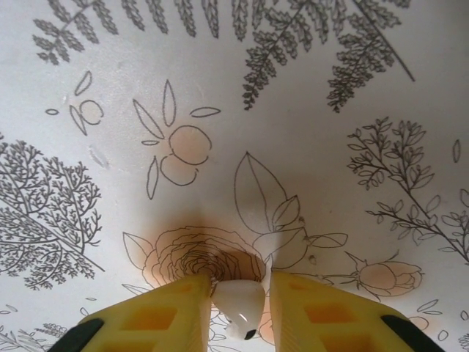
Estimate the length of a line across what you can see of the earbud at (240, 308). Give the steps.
Real span ≈ 1.5 cm
Endpoints: (217, 307), (262, 310)
Apparent span = √((262 − 217)² + (310 − 307)²) = 45 px
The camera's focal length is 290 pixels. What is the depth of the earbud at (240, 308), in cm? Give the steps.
Depth = focal length × real span ÷ apparent span = 290 × 1.5 ÷ 45 = 9.7 cm
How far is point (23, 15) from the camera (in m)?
0.06
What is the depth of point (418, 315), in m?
0.10
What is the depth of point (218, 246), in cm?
8.6
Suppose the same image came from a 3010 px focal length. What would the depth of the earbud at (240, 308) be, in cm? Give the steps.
Depth = focal length × real span ÷ apparent span = 3010 × 1.5 ÷ 45 = 100.3 cm
